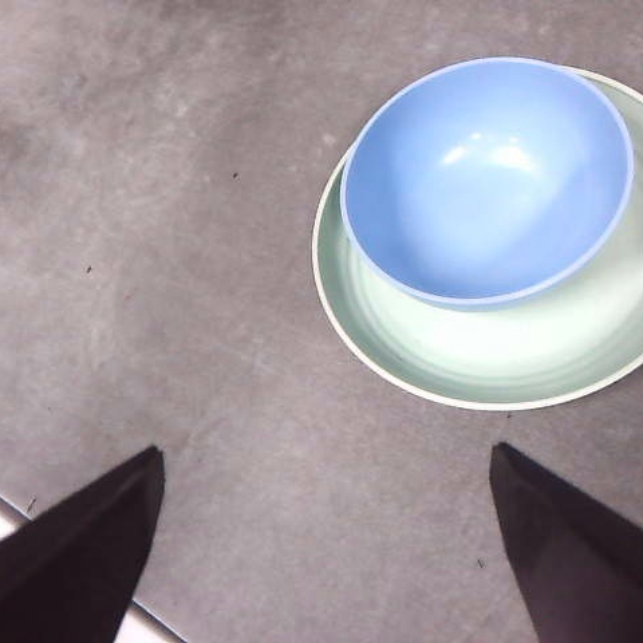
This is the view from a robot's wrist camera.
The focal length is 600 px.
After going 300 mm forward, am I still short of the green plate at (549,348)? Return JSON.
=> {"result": false}
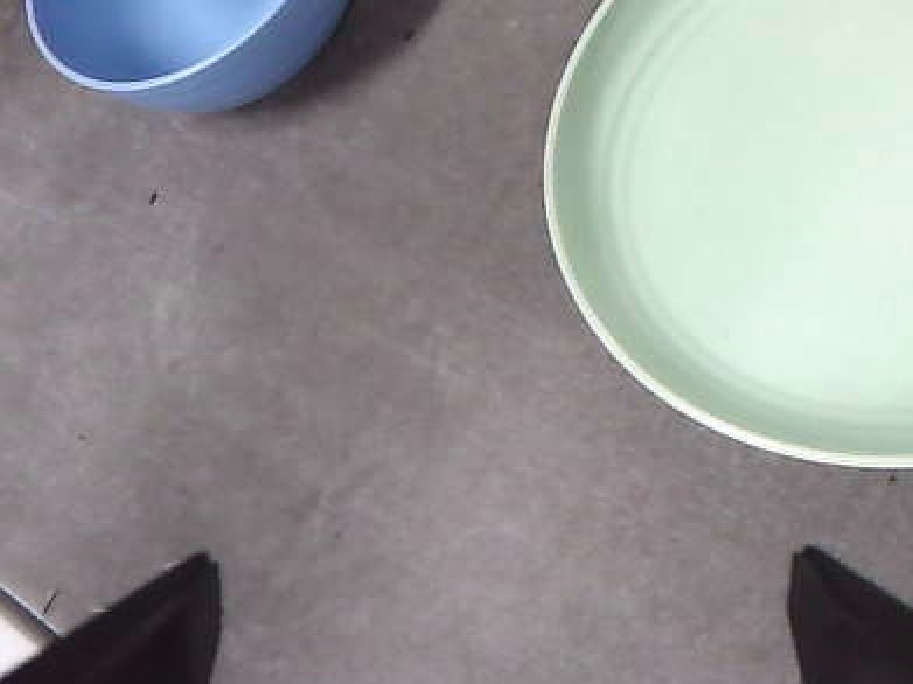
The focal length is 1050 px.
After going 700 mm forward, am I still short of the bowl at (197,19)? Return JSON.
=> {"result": false}
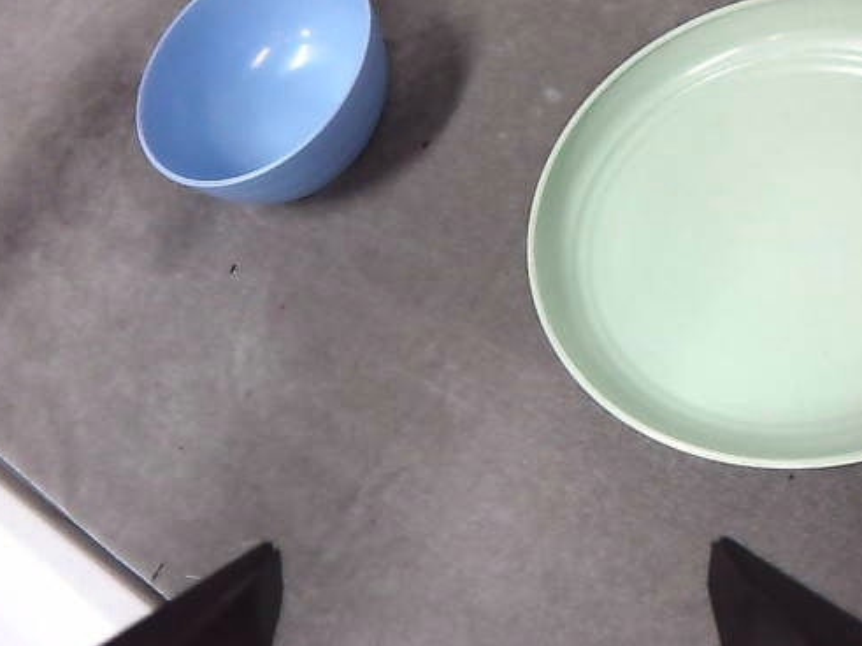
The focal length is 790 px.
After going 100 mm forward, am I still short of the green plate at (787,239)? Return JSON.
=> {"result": true}
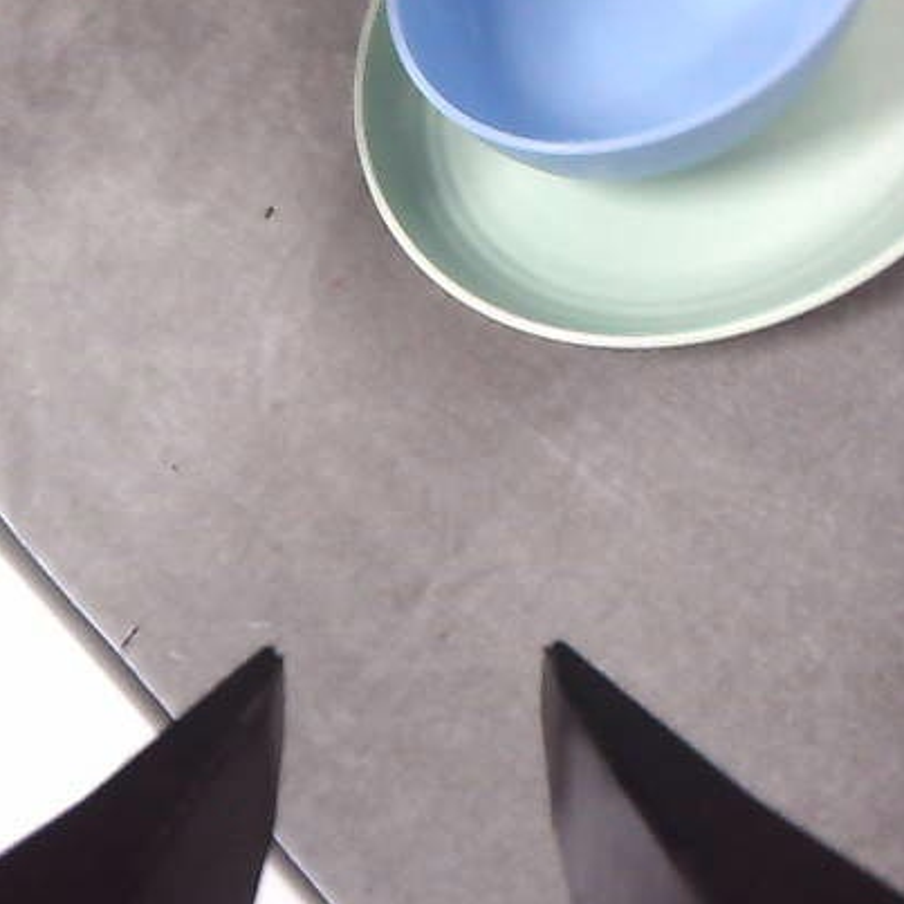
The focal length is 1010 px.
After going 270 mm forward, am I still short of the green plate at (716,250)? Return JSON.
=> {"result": false}
